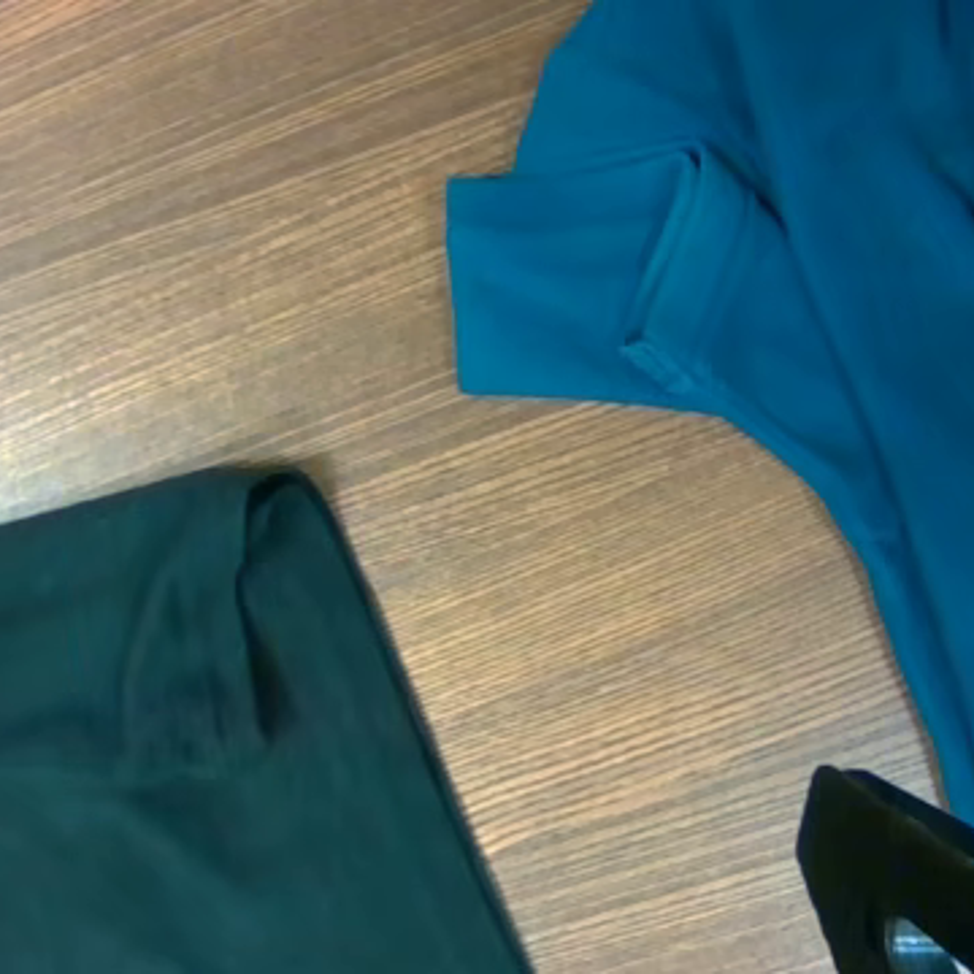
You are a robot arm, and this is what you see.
sideways alignment to the bright blue garment at (x=875, y=225): Right: 0.161 m.
Cam view up-or-down from the gripper axis for the bright blue garment at (x=875, y=225): Up.
forward gripper travel left to the bright blue garment at (x=875, y=225): 0.239 m.
